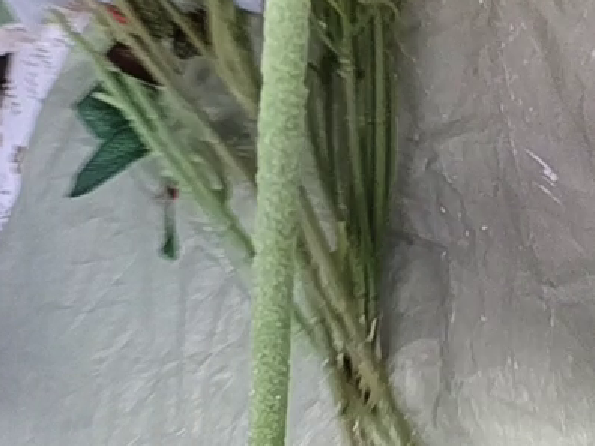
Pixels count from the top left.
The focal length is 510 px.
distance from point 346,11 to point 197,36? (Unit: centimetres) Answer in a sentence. The Euclidean distance from point 346,11 to point 197,36 measures 4.4 cm.
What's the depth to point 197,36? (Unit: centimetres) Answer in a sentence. The distance between the lens and point 197,36 is 14.3 cm.
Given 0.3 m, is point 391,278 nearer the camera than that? Yes
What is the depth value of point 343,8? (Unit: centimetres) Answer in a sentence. From where the picture was taken, point 343,8 is about 13.4 cm away.
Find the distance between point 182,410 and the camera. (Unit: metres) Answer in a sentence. The camera is separated from point 182,410 by 0.190 m.
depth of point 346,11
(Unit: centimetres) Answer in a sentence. Along the camera's viewing axis, point 346,11 is 13.5 cm out.
